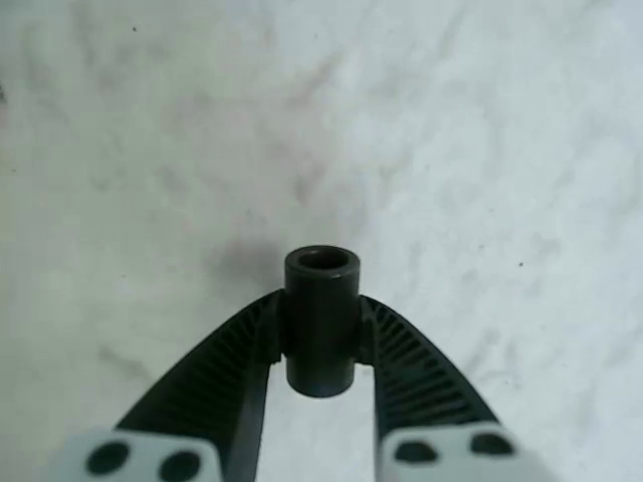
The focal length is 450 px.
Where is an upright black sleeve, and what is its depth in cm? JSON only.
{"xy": [323, 296], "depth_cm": 11.3}
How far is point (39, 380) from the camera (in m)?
0.138
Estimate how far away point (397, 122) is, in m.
0.141
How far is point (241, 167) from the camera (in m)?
0.138
